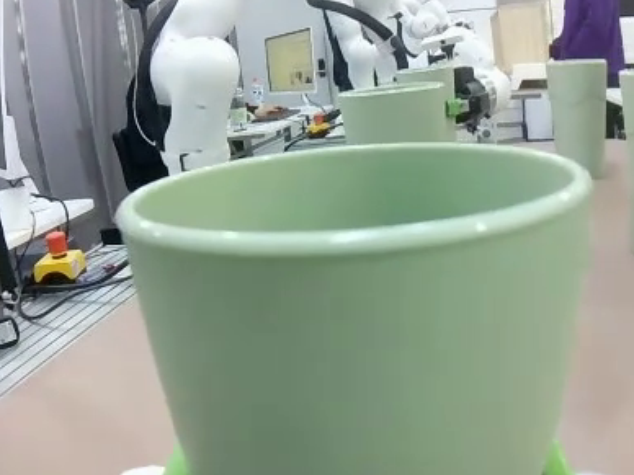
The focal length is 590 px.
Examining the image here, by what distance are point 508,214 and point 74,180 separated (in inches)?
183.58

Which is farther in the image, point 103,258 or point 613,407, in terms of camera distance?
point 103,258

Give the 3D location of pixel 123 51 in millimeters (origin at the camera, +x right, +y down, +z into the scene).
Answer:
(-1711, -1636, 4771)

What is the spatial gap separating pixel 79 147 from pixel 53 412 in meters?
4.410

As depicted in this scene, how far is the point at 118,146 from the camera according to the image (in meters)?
3.057

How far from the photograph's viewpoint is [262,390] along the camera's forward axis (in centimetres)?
7.2

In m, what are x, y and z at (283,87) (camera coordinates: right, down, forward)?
(-0.223, -0.991, 3.758)

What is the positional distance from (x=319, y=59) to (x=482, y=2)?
274.8 centimetres

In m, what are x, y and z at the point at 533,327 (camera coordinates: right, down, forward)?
(0.028, 0.012, 0.072)

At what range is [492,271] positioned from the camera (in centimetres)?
6.6

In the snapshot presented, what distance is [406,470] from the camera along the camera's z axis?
7.4 centimetres

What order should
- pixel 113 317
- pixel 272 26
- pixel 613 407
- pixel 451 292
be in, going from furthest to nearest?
1. pixel 272 26
2. pixel 113 317
3. pixel 613 407
4. pixel 451 292

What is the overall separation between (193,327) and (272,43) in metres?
3.838

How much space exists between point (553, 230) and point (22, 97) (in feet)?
14.225

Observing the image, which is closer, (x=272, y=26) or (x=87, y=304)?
(x=87, y=304)

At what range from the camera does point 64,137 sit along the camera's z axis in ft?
13.639

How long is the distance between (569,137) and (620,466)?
595 mm

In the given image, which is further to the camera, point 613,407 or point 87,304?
point 87,304

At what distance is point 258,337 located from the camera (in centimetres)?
6.9

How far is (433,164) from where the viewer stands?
0.402ft

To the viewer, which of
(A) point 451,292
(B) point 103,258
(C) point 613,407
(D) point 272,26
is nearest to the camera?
(A) point 451,292

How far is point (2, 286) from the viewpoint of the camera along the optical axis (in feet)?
2.361

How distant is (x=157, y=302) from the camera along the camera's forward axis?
0.077 m
